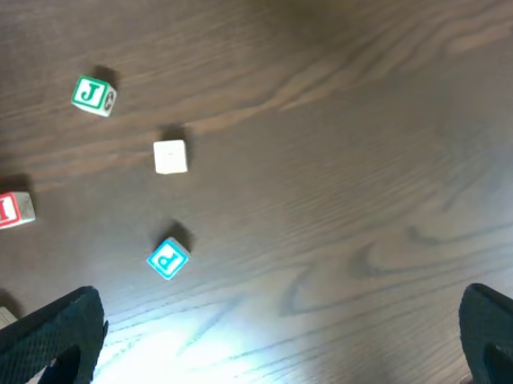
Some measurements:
Query: If you faced the camera, which of your ears, right or left, would be farther from the block at pixel (94, 94)? Answer in JSON.
Result: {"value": "left"}
Query: When a scanner sweeps this picture from top to bottom, does it reach the block at pixel (94, 94) earlier than the cube at pixel (170, 258)? Answer in JSON.
Result: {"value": "yes"}
Query: Suppose the wrist-camera picture is spun 180 degrees. Of the cube at pixel (170, 258) or the block at pixel (94, 94), which ends up closer to the image's bottom? Answer in JSON.
Result: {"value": "the block"}
